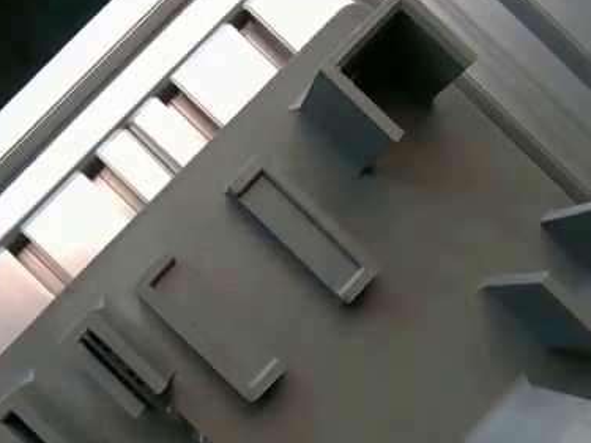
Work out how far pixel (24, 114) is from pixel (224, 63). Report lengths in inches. 3.0 inches
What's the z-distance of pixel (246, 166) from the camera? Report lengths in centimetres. 22.7 centimetres
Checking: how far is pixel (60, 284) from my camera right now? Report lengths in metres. 0.219 metres
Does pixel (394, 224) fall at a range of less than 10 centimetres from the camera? No
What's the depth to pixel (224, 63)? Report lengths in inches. 9.3 inches
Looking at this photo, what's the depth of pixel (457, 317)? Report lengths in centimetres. 23.2 centimetres
